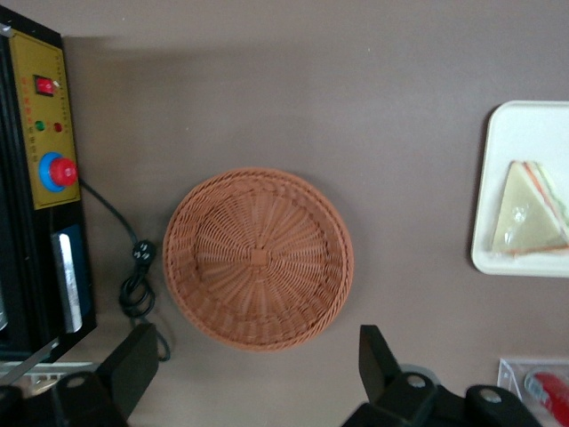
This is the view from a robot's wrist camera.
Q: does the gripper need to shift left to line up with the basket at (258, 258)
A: Yes.
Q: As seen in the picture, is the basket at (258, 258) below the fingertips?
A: No.
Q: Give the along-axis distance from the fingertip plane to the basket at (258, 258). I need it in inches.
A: About 15.4 in.
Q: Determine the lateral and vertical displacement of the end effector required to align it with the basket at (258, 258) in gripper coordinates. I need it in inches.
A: 1.3 in left / 3.1 in down.
